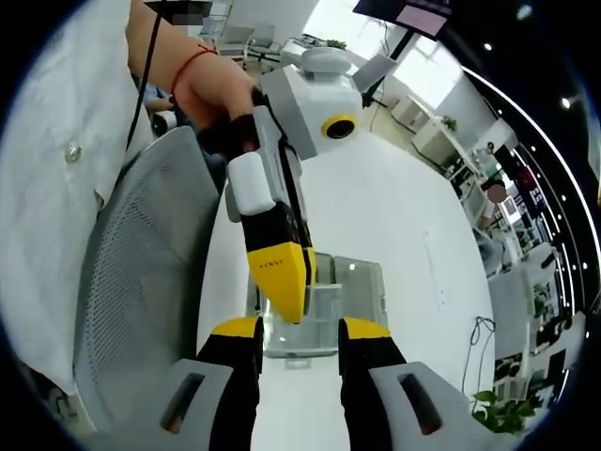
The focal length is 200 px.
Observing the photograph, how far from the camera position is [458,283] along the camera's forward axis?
0.522m

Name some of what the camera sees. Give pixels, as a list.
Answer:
- grey mesh chair (142, 283)

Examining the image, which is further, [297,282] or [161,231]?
[161,231]

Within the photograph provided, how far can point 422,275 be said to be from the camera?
456 mm

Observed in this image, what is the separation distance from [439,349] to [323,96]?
0.596 meters

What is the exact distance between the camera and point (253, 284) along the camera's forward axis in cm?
29.6

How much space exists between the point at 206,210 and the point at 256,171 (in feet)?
0.851

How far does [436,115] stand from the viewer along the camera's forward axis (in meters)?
3.764

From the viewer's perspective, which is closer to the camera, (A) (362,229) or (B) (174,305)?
(B) (174,305)

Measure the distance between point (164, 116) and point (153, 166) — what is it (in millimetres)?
722

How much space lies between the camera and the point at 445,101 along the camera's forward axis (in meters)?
3.360

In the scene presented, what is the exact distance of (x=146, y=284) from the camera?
18.2 centimetres

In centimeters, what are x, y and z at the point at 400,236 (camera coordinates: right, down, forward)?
(26.9, 1.7, 49.1)

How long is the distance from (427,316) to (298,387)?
36.5cm

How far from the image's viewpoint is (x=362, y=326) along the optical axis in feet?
0.298

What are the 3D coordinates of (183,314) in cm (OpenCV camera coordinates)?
(-17.3, 12.4, 23.7)

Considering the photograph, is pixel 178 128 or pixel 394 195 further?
pixel 394 195

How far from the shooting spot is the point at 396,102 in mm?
3860
